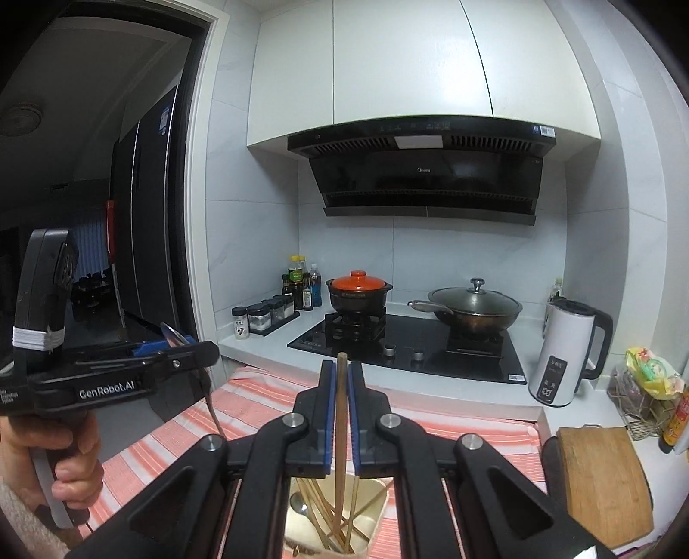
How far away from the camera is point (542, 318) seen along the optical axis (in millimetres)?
904

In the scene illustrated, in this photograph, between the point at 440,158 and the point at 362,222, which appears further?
the point at 362,222

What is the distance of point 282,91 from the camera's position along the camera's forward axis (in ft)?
2.461

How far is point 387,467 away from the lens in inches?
2.57

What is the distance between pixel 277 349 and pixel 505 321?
2.347ft

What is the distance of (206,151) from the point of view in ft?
2.327

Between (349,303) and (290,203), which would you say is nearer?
(349,303)

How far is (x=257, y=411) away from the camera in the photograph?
0.605m

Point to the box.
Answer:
(379, 512)

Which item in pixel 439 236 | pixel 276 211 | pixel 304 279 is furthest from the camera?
pixel 304 279

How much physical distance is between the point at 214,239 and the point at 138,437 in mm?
1449

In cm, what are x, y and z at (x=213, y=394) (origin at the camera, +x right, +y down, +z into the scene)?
(-36.3, 27.8, 66.0)

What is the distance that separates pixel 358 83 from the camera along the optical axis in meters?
0.644

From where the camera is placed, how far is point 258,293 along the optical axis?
105.8 centimetres

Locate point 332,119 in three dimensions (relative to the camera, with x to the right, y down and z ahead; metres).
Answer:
(-0.026, -0.574, 0.714)

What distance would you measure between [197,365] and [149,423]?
186.3 centimetres

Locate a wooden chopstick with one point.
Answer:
[339,430]

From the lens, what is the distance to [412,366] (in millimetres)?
714

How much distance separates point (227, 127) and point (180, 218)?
384 millimetres
